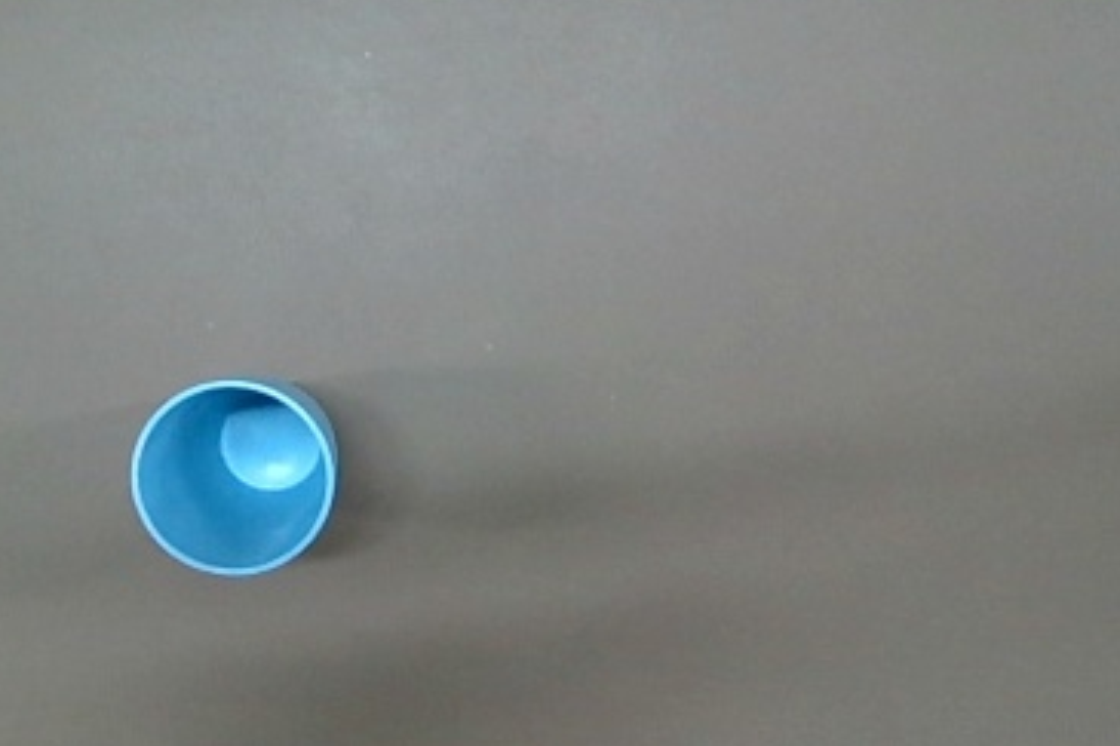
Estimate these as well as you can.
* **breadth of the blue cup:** 91 mm
